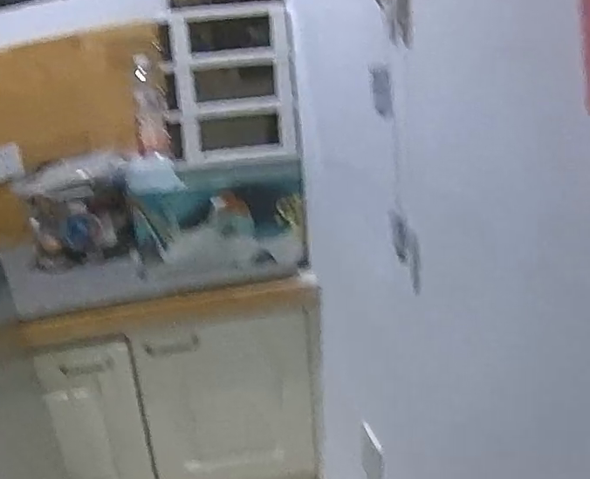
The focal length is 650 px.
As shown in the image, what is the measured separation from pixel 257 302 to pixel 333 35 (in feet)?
1.805

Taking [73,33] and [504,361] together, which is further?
[73,33]

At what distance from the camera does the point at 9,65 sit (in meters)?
1.594

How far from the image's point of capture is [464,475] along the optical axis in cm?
61.4

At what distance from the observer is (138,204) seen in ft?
3.946

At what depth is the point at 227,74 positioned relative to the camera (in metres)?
1.174

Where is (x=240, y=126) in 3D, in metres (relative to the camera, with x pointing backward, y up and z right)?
(-1.203, 0.212, -0.098)

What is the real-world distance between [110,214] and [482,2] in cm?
105.8

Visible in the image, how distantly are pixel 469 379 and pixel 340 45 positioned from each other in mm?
507

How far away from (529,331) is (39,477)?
838mm

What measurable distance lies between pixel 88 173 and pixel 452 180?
1005 millimetres

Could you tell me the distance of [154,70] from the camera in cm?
136.3

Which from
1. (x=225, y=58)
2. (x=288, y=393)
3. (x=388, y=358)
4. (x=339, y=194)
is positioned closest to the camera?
(x=388, y=358)

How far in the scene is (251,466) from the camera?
1337 millimetres

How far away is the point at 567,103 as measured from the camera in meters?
0.392

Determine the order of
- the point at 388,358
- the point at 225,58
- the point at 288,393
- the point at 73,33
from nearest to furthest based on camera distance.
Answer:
the point at 388,358, the point at 225,58, the point at 288,393, the point at 73,33

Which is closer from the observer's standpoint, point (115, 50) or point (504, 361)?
point (504, 361)

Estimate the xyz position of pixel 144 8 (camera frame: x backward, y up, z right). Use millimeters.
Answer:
(-1657, 641, -387)

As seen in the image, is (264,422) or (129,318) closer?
(129,318)

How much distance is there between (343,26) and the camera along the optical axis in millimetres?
853

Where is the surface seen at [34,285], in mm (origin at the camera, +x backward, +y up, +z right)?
(-1288, -82, -544)

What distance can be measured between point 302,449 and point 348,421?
0.940ft

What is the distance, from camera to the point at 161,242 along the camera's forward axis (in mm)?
1225
